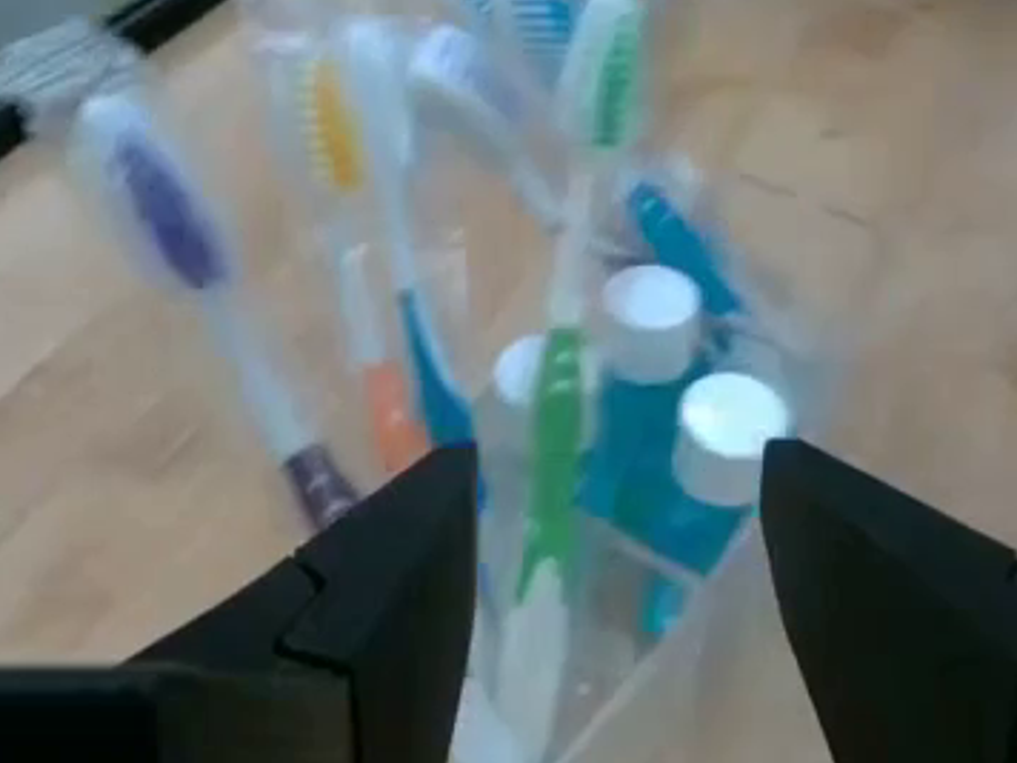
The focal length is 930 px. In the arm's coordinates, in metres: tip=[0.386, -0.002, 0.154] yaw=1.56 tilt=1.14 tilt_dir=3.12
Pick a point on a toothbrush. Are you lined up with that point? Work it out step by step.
Toothbrush: at (595, 98)
Where the gripper would land if it went straight down: below the image
Offset right in the image ~ 0.002 m
Offset up in the image ~ 0.085 m
Image right, in the arm's axes = (cos(yaw), sin(yaw)) = (cos(1.56), sin(1.56)) = (0.011, 1.000)
Image up, in the arm's axes = (-sin(yaw), cos(yaw)) = (-1.000, 0.011)
Move = offset right * image right + offset up * image up = 0.002 * (0.011, 1.000) + 0.085 * (-1.000, 0.011) = (-0.085, 0.003) m
New position = tip + move = (0.386, -0.002) + (-0.085, 0.003) = (0.301, 0.001) m
Distance to move = sqrt((-0.085)**2 + 0.003**2) = 0.085 m
Lined up (within 0.02 m)? 0.085 >= 0.02, so no
